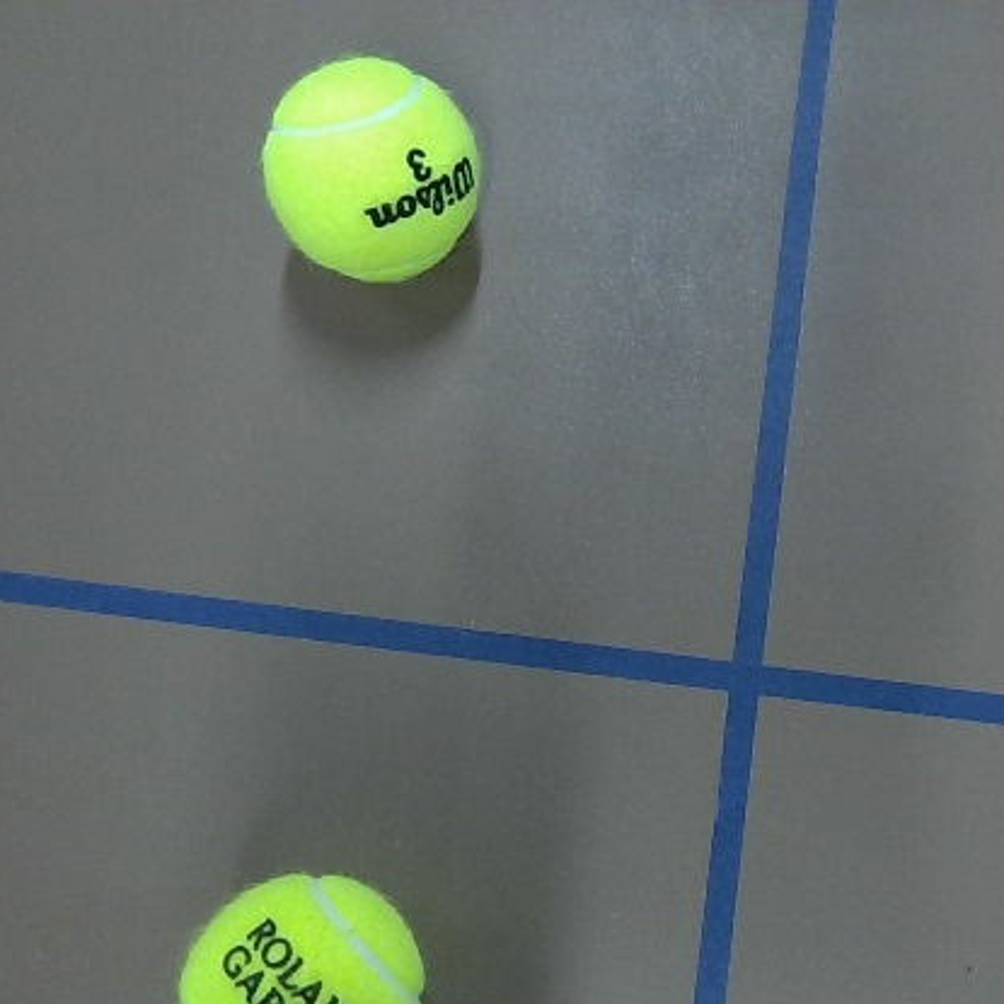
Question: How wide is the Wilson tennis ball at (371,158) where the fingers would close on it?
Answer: Measured across, the Wilson tennis ball at (371,158) comes to 6.6 cm.

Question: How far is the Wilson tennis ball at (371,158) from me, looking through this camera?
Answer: The z-distance from the camera to the Wilson tennis ball at (371,158) is 33.9 cm.

